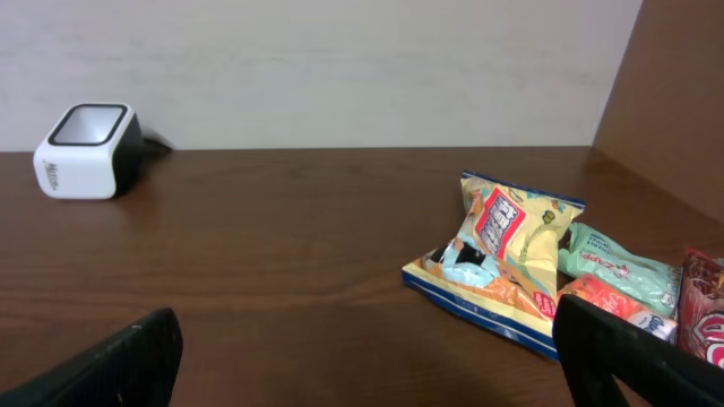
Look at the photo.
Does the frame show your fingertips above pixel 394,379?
Yes.
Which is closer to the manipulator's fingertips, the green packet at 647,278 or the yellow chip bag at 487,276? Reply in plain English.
Between the green packet at 647,278 and the yellow chip bag at 487,276, the end effector is closest to the yellow chip bag.
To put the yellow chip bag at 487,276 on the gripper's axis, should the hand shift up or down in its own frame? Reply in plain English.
In gripper coordinates, the vertical direction toward the yellow chip bag at 487,276 is down.
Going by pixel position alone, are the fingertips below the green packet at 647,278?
Yes.
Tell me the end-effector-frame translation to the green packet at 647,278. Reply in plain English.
In the end effector's own frame, reaching the green packet at 647,278 takes a move of 25.4 cm right, 12.3 cm down and 19.3 cm forward.
